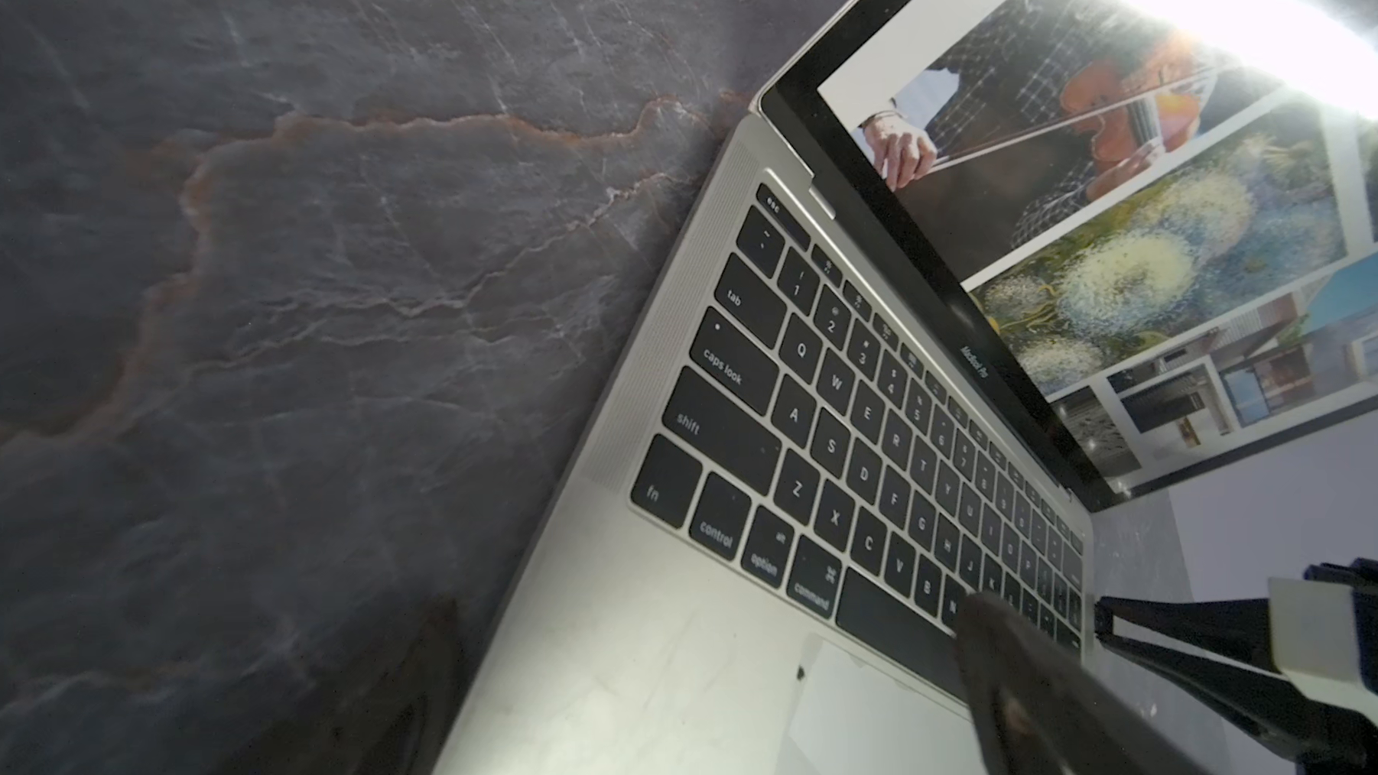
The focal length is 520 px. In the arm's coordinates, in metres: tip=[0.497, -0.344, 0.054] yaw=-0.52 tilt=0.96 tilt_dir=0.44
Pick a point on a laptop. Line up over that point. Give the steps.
Laptop: at (834, 466)
Going straight down, the gripper lands at: (621, 602)
Gap right in the image: about 0.077 m
Gap up in the image: about 0.029 m
Image right, in the arm's axes = (cos(yaw), sin(yaw)) = (cos(-0.52), sin(-0.52)) = (0.868, -0.497)
Image up, in the arm's axes = (-sin(yaw), cos(yaw)) = (0.497, 0.868)
Move = gap right * image right + gap up * image up = 0.077 * (0.868, -0.497) + 0.029 * (0.497, 0.868) = (0.081, -0.013) m
Goal = tip + move = (0.497, -0.344) + (0.081, -0.013) = (0.578, -0.357) m
Length of the move = sqrt(0.081^2 + (-0.013)^2) = 0.082 m
Lined up to begin with (within 0.02 m)? 0.082 >= 0.02, so no
